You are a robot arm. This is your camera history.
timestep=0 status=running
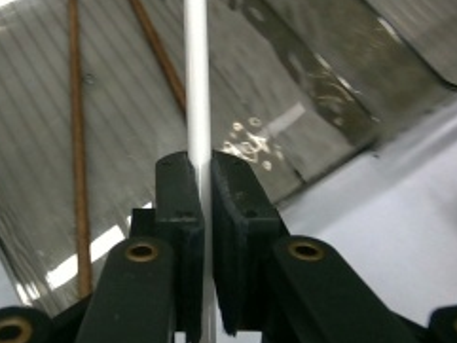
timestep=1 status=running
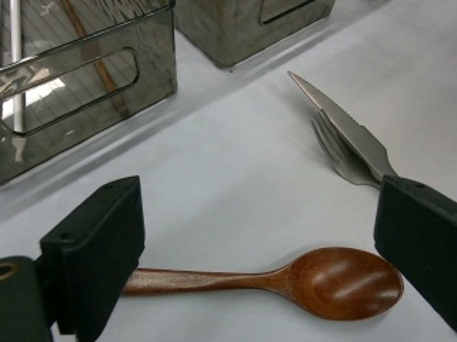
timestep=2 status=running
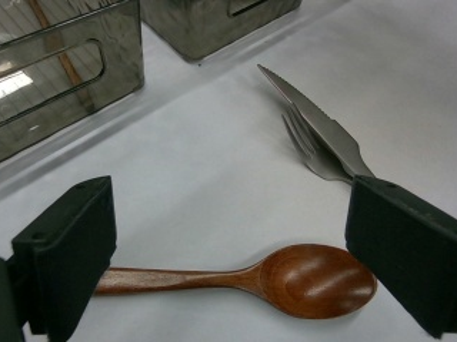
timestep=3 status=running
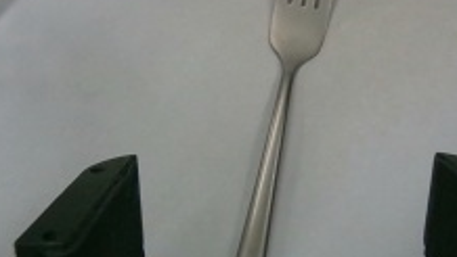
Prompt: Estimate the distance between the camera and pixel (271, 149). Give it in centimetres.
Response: 18.3

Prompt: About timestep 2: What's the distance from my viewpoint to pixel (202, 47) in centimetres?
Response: 25.4

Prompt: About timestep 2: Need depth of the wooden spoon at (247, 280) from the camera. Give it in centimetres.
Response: 17.7

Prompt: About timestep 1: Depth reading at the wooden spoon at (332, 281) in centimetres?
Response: 17.9

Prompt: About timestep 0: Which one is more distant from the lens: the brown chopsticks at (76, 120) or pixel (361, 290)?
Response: brown chopsticks at (76, 120)

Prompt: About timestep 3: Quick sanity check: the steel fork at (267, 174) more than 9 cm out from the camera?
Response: Yep

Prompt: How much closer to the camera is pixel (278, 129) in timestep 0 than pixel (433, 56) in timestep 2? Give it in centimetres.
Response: 6.2

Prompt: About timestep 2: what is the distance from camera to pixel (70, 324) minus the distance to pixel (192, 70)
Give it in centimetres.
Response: -18.9

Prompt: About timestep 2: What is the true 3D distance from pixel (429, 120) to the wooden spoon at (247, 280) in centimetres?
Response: 21.4

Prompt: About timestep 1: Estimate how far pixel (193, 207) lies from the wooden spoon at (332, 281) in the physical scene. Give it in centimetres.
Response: 9.7

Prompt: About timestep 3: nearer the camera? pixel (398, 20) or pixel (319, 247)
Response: pixel (319, 247)

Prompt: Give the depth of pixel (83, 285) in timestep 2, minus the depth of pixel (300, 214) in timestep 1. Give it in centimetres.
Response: -13.5

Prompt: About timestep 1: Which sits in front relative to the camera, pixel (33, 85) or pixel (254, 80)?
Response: pixel (33, 85)

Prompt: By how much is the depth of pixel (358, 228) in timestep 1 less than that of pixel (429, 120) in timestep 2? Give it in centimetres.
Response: 6.5

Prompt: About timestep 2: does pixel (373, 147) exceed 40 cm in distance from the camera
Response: Nope

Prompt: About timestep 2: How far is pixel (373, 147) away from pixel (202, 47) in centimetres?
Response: 15.8

